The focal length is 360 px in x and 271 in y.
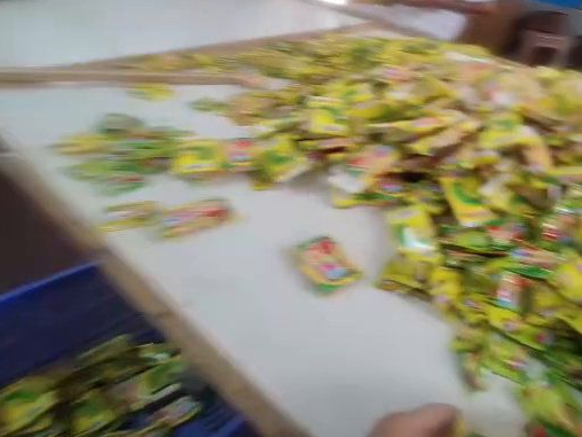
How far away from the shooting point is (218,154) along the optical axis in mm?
645

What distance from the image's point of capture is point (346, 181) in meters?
0.563

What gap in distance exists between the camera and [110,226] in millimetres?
648

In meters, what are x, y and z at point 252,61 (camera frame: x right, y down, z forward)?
(-0.110, -0.555, 0.982)

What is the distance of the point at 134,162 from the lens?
2.340ft

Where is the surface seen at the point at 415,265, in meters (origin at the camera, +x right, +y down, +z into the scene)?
(0.150, 0.082, 0.449)

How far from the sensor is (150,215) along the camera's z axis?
62.1 centimetres

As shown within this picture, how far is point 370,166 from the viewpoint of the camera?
21.23 inches

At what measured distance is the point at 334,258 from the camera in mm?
517

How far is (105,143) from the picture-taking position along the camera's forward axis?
73.4cm

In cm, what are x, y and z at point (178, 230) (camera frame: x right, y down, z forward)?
(-14.1, 1.7, 59.3)

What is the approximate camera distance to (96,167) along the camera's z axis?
70.7 cm
